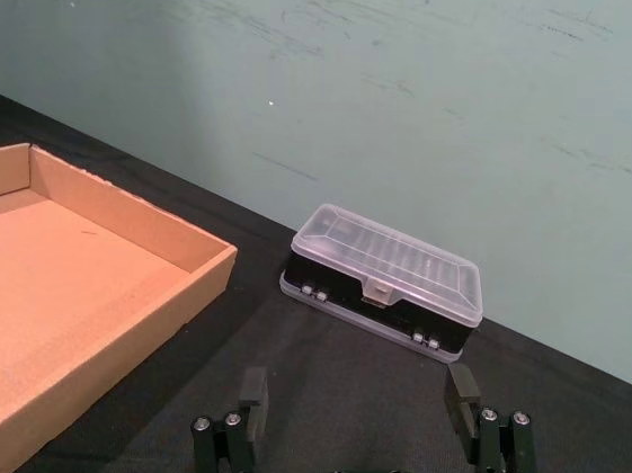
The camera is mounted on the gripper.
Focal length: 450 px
**Question:** Estimate, in the real 3D scene, the distance from pixel <570, 241> to pixel <172, 266>. [cm]
**Answer:** Roughly 53.4 centimeters

**Question:** Estimate, in the real 3D scene, the distance from pixel <98, 306> to pixel <325, 199>. [cm]
**Answer:** Roughly 47.3 centimeters

**Question:** Estimate, in the real 3D scene, the distance from pixel <55, 382> to pixel <464, 96>. [cm]
**Answer:** Roughly 56.4 centimeters

**Question:** What's the depth of pixel <570, 241> in this frame (cm)?
**Answer:** Roughly 60.8 centimeters

**Question:** Please tell me the depth of pixel <601, 389> as seen from the camera. [cm]
**Answer:** Roughly 38.0 centimeters

**Question:** please estimate depth for pixel <325, 199>
[cm]
**Answer:** Roughly 72.3 centimeters

**Question:** distance from camera to pixel <98, 306> (cm)?
**Answer:** Roughly 29.0 centimeters

